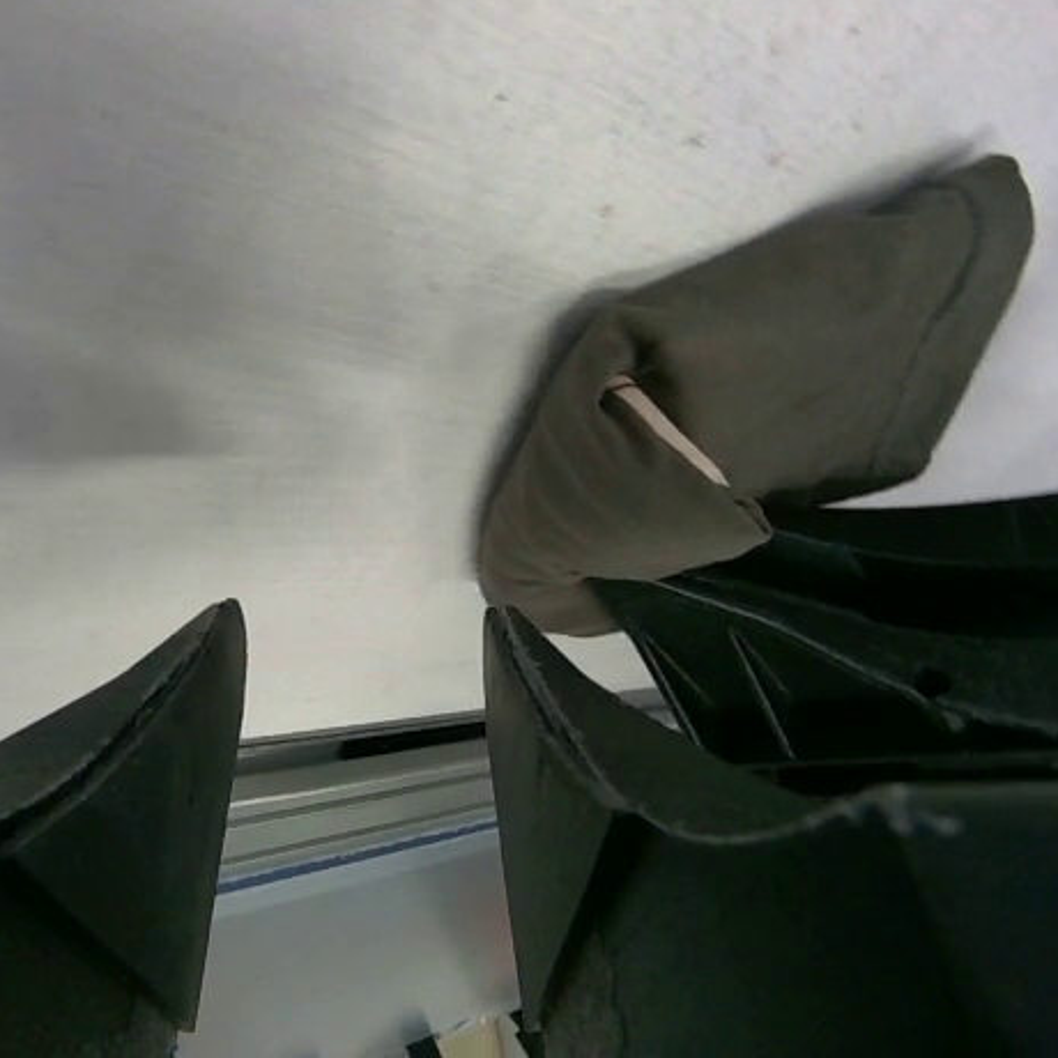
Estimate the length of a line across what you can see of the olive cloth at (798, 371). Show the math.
Actual size: about 13.8 cm
Edges: (484, 530), (1024, 258)
Apparent size = sqrt((1024 - 484)^2 + (530 - 258)^2) = 605 px
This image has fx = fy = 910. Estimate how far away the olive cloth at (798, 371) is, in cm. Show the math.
Distance from the camera = focal length * actual size / apparent size = 910 * 13.8 / 605 = 20.8 cm
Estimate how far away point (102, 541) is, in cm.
17.8
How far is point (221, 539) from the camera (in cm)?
19.3
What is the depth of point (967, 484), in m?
0.364
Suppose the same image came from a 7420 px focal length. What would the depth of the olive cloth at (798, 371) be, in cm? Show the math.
Distance from the camera = focal length * actual size / apparent size = 7420 * 13.8 / 605 = 169.2 cm
